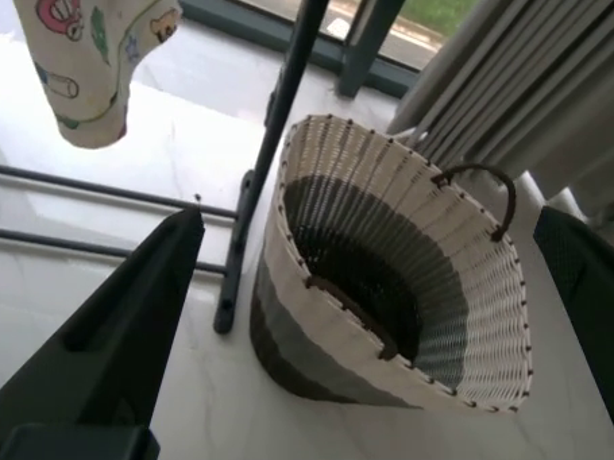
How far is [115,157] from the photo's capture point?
95.9 cm

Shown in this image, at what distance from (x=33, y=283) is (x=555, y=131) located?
1236 mm

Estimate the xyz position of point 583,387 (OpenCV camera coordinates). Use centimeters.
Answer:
(73.6, 42.0, 110.7)

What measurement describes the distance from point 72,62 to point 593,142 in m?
1.243

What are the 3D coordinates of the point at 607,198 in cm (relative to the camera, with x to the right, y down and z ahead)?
(90.2, -9.3, 124.1)

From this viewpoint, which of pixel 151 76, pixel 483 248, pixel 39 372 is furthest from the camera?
pixel 151 76

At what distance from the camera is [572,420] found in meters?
1.052

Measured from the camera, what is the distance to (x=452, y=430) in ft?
3.100

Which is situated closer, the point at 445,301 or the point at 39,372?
the point at 39,372

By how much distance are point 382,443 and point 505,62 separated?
34.94 inches

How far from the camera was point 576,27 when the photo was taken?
0.893m

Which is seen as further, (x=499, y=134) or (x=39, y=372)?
(x=499, y=134)

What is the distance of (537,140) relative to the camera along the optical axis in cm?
113.5

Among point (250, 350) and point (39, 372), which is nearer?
point (39, 372)

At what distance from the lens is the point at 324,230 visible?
909 mm

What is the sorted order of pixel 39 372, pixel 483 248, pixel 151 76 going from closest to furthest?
pixel 39 372
pixel 483 248
pixel 151 76

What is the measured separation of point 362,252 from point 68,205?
60.4 centimetres

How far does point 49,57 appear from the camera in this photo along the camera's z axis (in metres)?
0.369

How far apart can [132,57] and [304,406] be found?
2.277 feet

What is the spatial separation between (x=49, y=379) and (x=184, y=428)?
77.5cm

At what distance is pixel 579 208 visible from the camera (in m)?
1.335

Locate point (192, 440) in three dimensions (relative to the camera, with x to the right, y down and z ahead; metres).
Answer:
(-0.204, 0.377, 0.793)

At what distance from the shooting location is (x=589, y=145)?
1.147 meters
